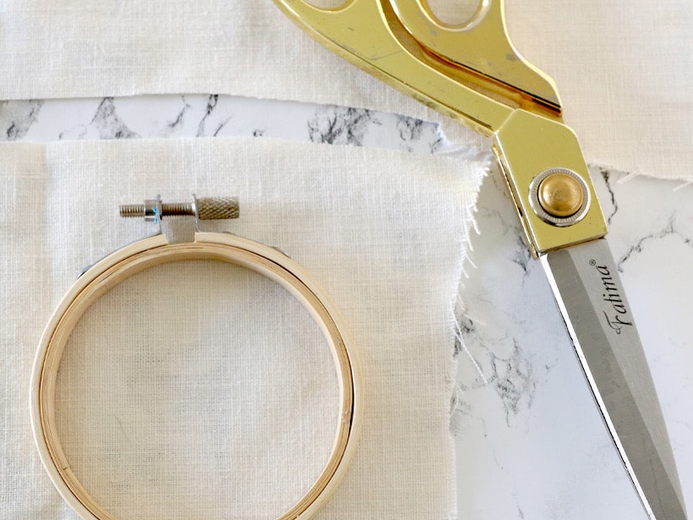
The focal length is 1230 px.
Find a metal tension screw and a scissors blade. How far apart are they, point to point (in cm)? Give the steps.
Metal tension screw: pixel (184, 209), depth ≈ 37.8 cm
Scissors blade: pixel (624, 391), depth ≈ 37.4 cm
Gap across the image ≈ 14.4 cm
Depth gap = 37.8 - 37.4 = 0.4 cm
Straight-line distance = sqrt(gap across the image^2 + depth gap^2) = sqrt(14.4^2 + 0.4^2) = 14.4 cm
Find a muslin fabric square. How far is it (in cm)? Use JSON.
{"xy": [197, 378], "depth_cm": 39.4}
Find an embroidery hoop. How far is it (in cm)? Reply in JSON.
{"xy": [118, 275], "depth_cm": 38.6}
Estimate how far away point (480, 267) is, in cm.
40.3
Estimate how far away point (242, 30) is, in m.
0.407
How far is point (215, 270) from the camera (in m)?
0.398
